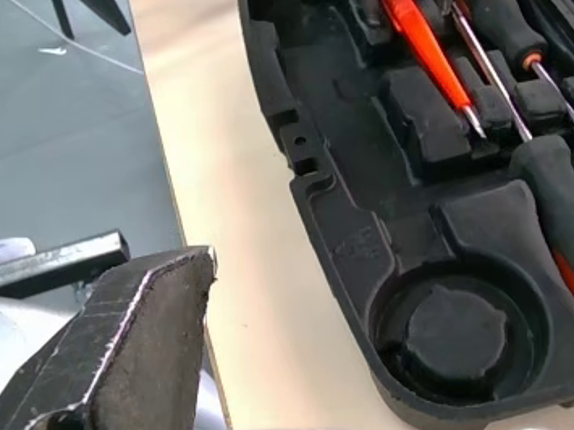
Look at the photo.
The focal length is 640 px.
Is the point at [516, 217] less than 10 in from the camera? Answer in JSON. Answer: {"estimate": true}
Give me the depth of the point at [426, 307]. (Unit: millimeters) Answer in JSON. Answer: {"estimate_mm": 210}
